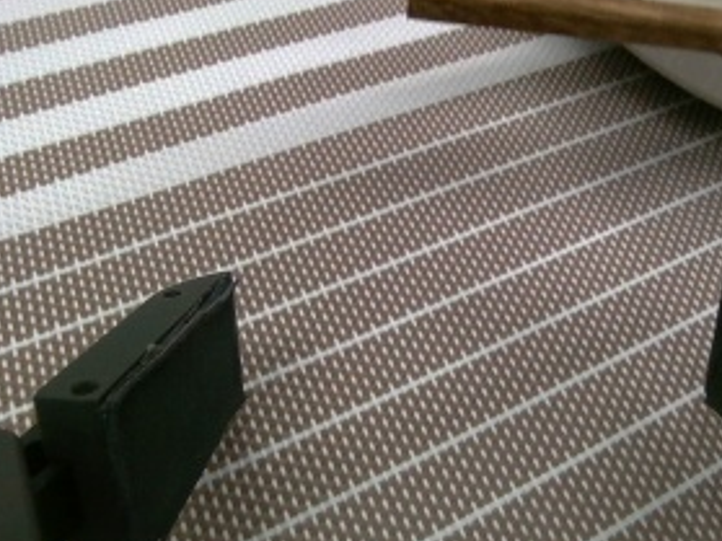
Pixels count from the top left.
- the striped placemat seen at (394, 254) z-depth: 12 cm
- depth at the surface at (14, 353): 11 cm
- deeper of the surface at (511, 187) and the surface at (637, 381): the surface at (511, 187)
